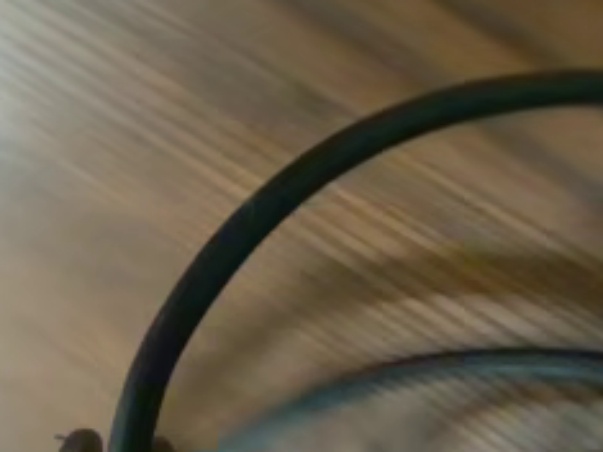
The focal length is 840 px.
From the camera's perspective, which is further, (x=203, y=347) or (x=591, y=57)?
(x=203, y=347)

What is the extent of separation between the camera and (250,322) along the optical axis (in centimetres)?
13.0

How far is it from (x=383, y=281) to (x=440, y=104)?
26mm

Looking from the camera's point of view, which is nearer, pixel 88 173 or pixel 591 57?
pixel 591 57

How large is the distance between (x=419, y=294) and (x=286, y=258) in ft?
0.063

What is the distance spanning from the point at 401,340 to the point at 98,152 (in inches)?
2.09

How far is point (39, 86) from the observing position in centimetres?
12.8

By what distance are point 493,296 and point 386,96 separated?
1.18 inches

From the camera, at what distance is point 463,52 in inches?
4.31

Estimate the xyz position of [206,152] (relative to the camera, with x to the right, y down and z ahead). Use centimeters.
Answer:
(-1.4, -1.1, 12.3)

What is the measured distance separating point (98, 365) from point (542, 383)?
0.069 metres

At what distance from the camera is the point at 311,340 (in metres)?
0.128

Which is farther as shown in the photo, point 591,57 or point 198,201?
point 198,201

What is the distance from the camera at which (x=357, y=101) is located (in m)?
0.115

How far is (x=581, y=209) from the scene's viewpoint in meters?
0.112

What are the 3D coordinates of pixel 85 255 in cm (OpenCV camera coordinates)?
(-3.6, 0.5, 13.5)

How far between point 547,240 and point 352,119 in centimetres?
2.9

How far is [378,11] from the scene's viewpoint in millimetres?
111

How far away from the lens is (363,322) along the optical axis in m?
0.125

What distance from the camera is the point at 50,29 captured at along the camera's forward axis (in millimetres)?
125

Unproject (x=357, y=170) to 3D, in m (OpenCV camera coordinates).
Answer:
(0.007, -0.008, 0.118)
